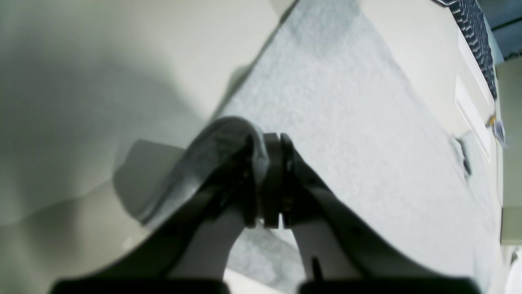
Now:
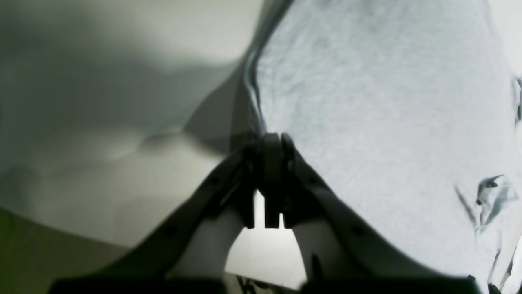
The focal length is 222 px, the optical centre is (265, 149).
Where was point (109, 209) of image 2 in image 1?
out of view
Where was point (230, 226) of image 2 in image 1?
on the gripper
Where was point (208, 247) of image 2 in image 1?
on the gripper
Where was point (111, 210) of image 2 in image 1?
out of view
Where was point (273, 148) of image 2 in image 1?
on the gripper
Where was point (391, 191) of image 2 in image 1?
out of view
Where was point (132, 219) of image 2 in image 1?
out of view
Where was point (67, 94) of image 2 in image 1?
out of view
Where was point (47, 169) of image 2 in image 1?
out of view
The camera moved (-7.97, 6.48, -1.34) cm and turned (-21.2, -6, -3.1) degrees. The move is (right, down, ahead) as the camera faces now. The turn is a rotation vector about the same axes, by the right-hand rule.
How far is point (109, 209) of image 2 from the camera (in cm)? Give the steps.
Match in image 1: out of view, so can't triangulate
Depth ~ 13.0 cm
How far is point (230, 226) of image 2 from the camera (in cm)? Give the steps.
Match in image 1: it moves with the camera, so can't triangulate
Depth ~ 8.6 cm
